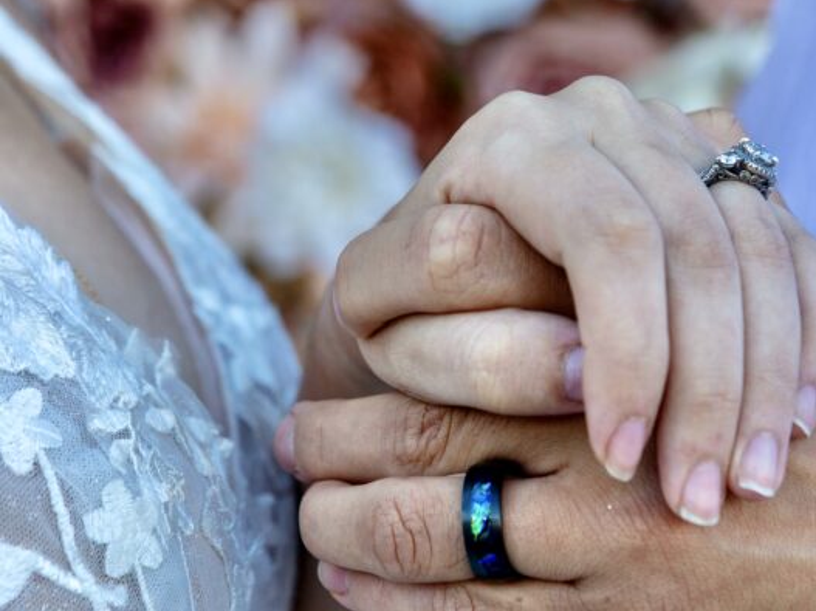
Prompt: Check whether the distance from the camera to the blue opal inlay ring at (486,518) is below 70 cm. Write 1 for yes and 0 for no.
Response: 1

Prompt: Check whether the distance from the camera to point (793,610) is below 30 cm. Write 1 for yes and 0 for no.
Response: 0

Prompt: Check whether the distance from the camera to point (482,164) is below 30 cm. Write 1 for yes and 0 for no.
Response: 0

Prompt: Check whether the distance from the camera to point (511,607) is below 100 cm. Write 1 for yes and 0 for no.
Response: 1

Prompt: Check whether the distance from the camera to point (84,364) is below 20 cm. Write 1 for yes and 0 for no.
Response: 0

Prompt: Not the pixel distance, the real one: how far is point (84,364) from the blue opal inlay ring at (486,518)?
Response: ~87 mm

